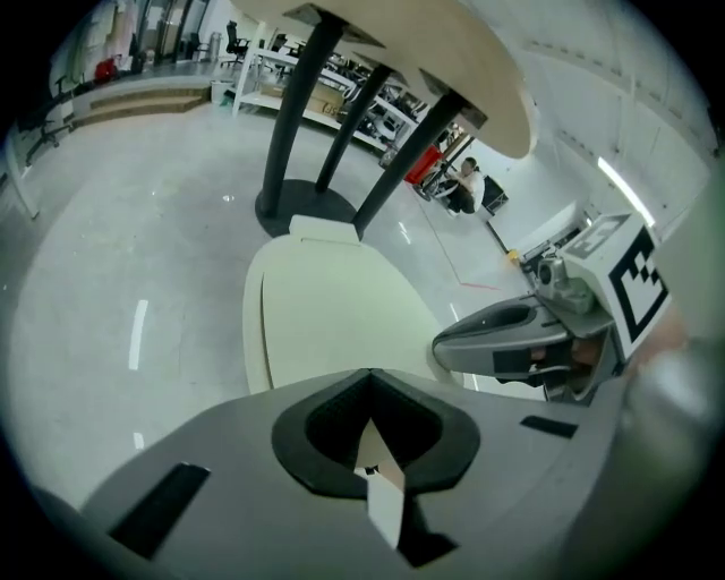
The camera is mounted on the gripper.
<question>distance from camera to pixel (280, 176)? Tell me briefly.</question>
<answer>The picture puts pixel (280, 176) at a depth of 53 cm.</answer>
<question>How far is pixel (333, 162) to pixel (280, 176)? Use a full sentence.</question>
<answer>A straight line from pixel (333, 162) to pixel (280, 176) would be 39 cm long.</answer>
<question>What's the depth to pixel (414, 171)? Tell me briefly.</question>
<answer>Pixel (414, 171) lies at roughly 185 cm from the camera.</answer>
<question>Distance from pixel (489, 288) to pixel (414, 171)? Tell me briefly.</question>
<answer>distance from pixel (414, 171) to pixel (489, 288) is roughly 170 cm</answer>
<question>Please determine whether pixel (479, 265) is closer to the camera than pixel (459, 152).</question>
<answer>no</answer>
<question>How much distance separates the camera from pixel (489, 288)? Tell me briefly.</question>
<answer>Pixel (489, 288) lies at roughly 177 cm from the camera.</answer>
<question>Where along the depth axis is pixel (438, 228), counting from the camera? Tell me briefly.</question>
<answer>Measured from the camera, pixel (438, 228) is 171 cm away.</answer>
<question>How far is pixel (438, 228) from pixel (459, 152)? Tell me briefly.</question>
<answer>Pixel (438, 228) and pixel (459, 152) sit about 96 cm from each other.</answer>
